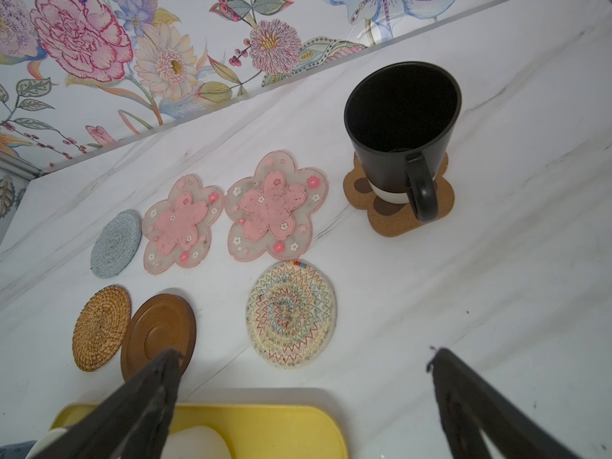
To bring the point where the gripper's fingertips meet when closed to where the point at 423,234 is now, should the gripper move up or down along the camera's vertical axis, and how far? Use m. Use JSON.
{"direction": "up", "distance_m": 0.042}

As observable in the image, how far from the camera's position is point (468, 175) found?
27.3 cm

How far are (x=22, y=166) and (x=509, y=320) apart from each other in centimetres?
101.6

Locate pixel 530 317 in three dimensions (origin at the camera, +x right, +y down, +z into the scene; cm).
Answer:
(18.5, 6.7, 21.8)

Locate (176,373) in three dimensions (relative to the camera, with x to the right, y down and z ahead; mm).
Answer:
(-48, 50, 96)

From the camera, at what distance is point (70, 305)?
0.42m

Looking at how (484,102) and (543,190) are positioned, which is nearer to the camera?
(543,190)

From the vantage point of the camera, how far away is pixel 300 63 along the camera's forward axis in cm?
44.3

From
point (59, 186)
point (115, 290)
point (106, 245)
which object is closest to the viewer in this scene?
point (115, 290)

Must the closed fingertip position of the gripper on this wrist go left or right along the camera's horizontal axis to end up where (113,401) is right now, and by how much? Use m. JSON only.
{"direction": "left", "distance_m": 0.049}

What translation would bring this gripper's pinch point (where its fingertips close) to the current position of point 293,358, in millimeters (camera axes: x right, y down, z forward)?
(-10, 76, 170)

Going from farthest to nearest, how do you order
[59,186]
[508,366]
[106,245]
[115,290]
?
[59,186], [106,245], [115,290], [508,366]

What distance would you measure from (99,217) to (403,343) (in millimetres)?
545

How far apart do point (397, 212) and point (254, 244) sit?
17.8cm

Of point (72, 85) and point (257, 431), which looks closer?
point (257, 431)

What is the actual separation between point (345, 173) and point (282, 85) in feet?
0.74

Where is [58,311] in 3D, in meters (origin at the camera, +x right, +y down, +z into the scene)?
(-0.407, 0.126, 0.422)

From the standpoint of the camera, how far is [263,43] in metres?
0.42

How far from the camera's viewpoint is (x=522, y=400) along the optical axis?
20.4 centimetres

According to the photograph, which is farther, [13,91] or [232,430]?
[13,91]

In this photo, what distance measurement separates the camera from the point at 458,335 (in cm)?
23.1

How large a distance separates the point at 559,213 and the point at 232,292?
344 millimetres

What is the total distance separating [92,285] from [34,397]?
15.5cm

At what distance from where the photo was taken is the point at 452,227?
262 mm

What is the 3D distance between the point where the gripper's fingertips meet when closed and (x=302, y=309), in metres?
0.19

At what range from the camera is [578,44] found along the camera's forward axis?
0.28 metres

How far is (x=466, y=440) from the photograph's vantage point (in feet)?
0.27
